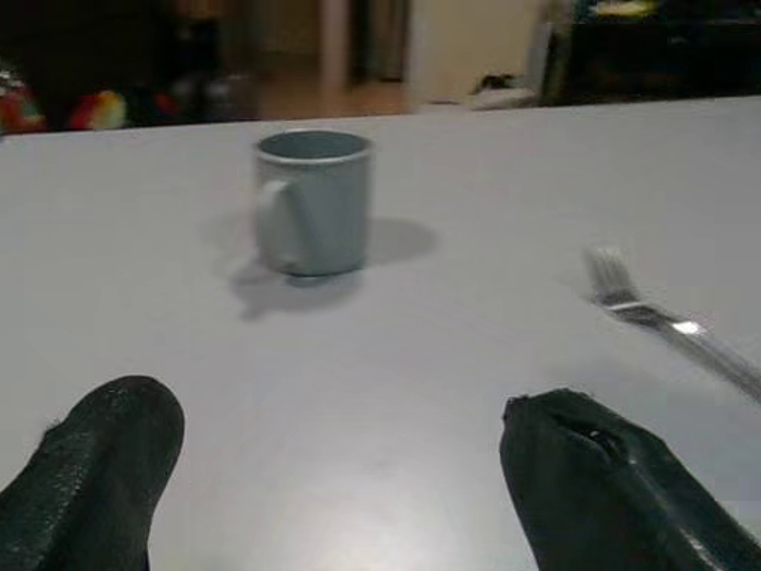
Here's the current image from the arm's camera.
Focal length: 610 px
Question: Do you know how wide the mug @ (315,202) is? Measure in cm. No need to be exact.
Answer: 8

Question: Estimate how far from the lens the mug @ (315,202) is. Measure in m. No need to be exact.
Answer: 0.37

